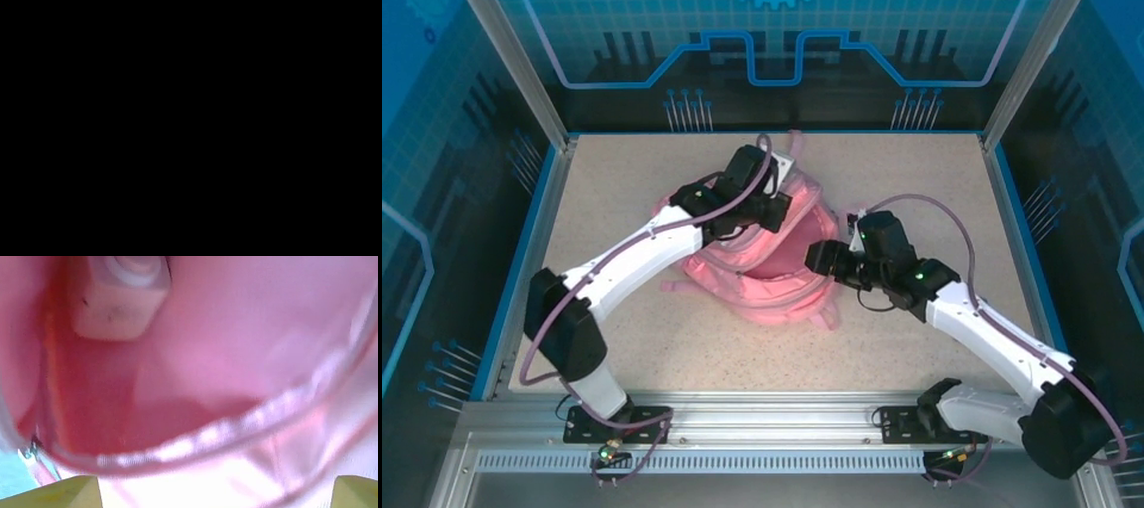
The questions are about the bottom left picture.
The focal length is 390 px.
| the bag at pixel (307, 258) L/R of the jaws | right |
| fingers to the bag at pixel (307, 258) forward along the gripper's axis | 0.091 metres |
